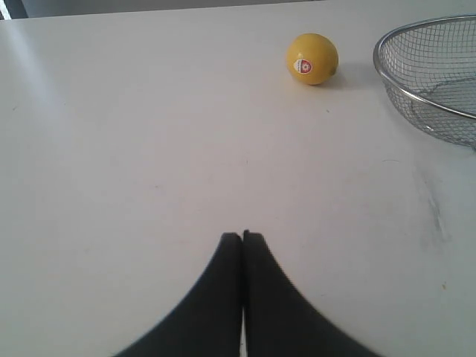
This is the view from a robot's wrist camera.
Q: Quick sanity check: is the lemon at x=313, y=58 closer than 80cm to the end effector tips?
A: yep
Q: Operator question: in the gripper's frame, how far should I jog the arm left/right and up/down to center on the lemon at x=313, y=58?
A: right 8.4cm, then up 3.6cm
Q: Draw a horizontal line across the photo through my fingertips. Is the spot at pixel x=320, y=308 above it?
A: nope
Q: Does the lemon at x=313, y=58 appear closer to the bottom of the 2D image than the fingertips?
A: nope
